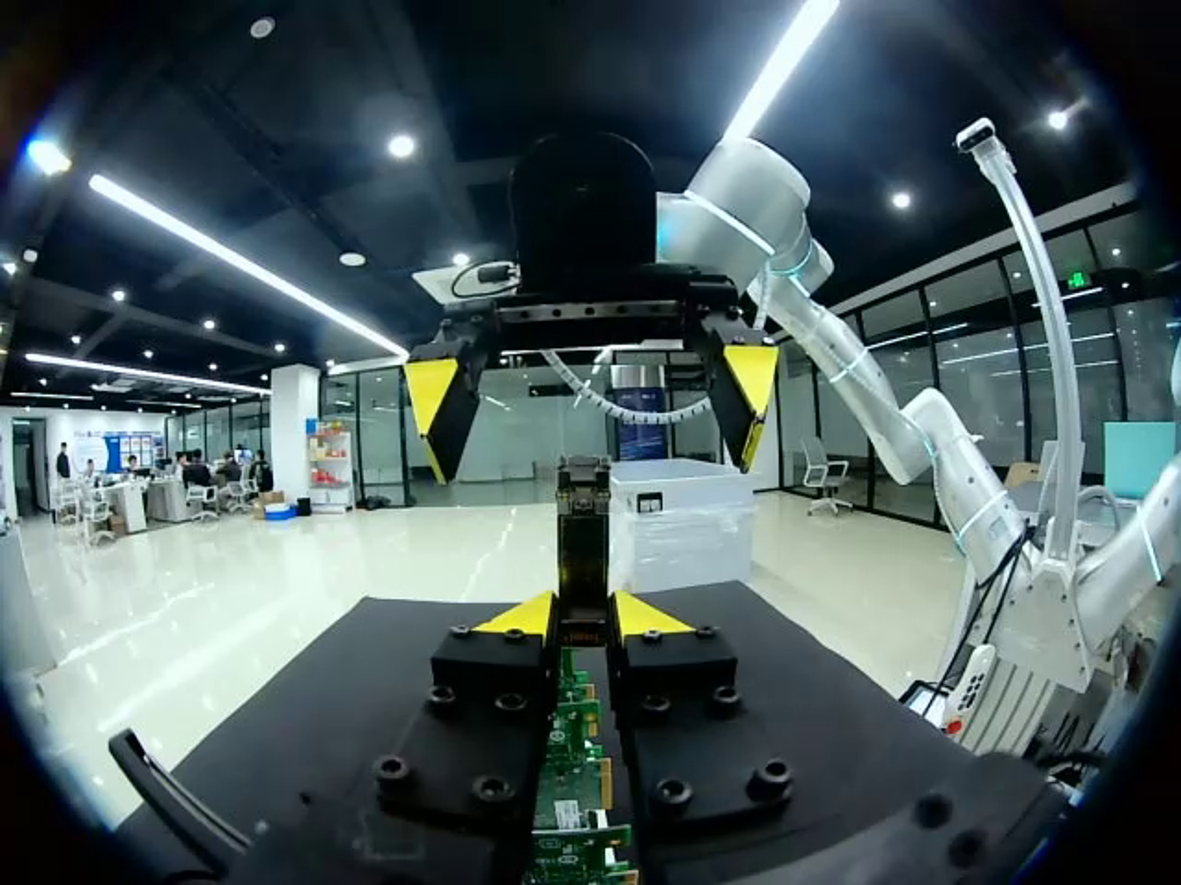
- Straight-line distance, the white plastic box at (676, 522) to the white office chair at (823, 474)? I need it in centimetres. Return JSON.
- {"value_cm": 292}
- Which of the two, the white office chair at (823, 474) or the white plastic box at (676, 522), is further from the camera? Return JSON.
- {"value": "white office chair"}
